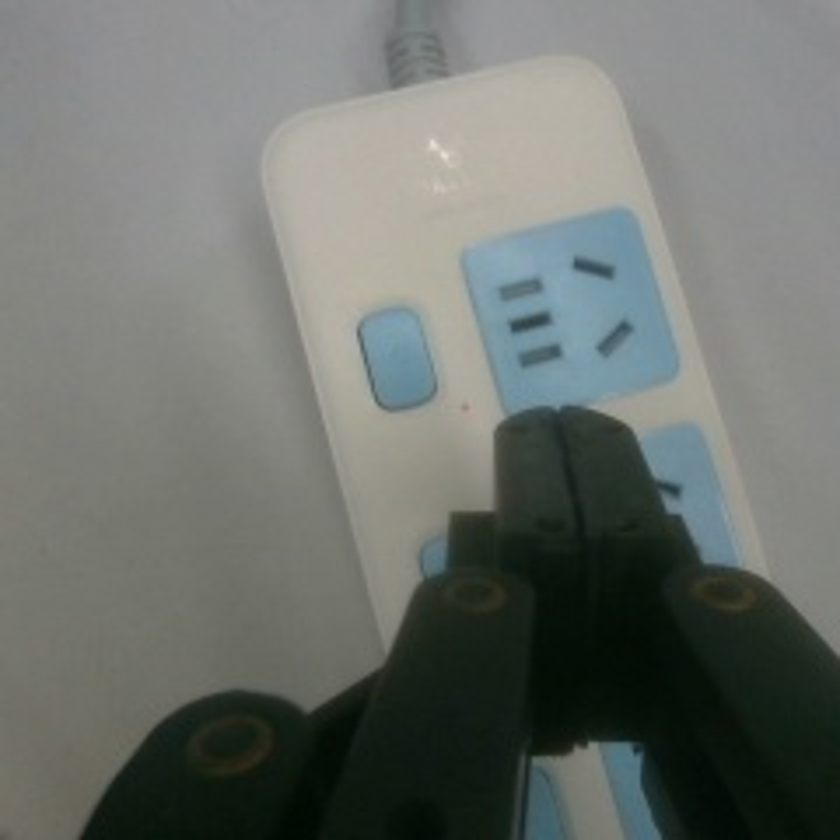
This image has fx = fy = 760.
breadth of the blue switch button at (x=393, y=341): 1.1 cm.
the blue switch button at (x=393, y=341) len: 1.8 cm.
